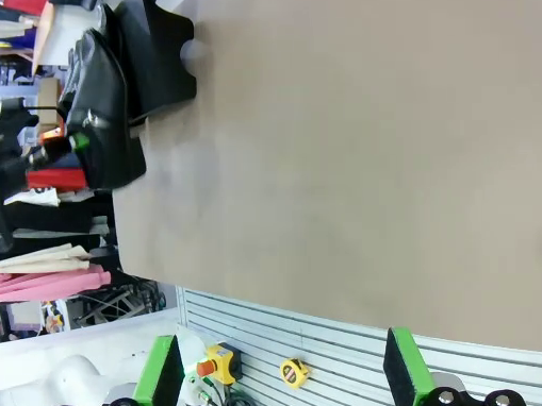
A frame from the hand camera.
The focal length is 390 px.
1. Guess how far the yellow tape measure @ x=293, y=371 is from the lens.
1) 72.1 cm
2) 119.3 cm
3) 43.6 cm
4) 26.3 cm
1)
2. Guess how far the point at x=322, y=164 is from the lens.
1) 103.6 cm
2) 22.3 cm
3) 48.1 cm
3)
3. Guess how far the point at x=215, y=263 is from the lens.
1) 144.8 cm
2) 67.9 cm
2)
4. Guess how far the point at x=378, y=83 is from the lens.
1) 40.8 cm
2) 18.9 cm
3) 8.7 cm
1)
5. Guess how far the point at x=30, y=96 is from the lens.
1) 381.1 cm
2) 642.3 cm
2)
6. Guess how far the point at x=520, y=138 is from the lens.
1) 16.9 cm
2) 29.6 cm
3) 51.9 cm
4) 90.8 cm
2)
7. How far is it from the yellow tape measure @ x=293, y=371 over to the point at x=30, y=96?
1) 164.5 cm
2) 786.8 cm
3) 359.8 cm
2)
